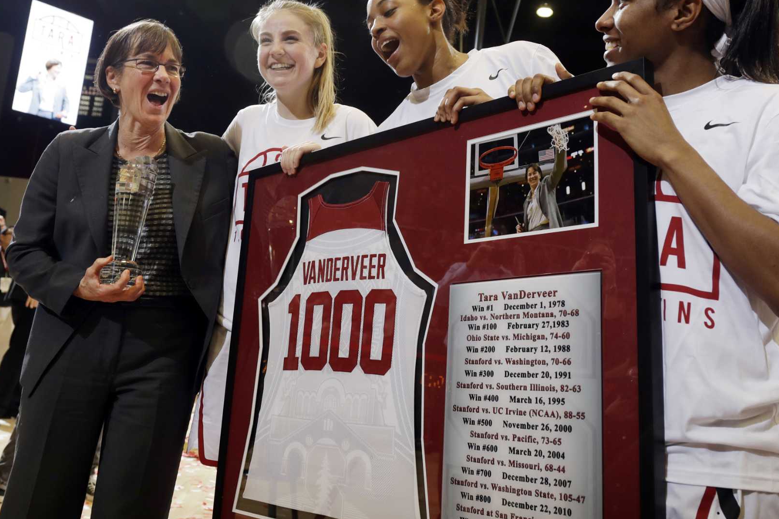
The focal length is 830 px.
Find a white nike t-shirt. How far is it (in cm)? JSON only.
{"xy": [717, 305], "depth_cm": 120.9}
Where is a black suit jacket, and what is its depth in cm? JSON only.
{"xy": [85, 233], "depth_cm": 178.9}
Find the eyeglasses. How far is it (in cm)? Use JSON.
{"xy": [155, 65], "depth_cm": 191.7}
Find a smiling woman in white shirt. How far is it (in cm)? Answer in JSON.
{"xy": [432, 55], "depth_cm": 202.4}
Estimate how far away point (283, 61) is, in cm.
208.1
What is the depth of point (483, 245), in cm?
128.6
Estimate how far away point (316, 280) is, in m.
1.51
